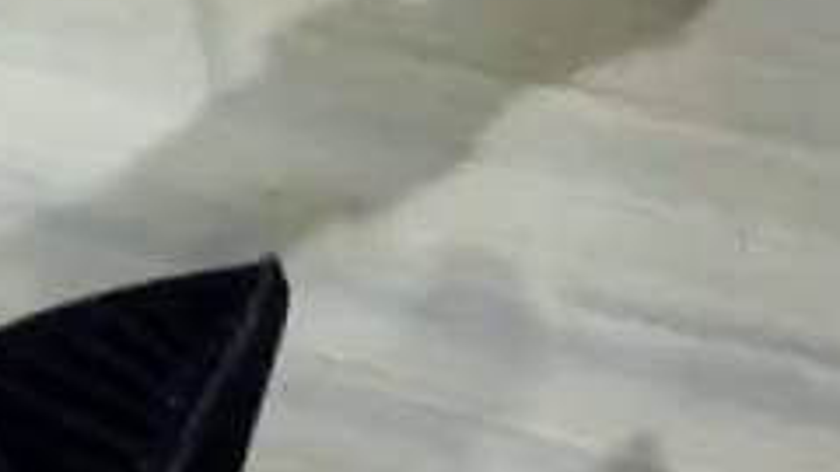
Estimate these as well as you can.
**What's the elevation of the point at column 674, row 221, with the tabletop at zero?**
0 millimetres

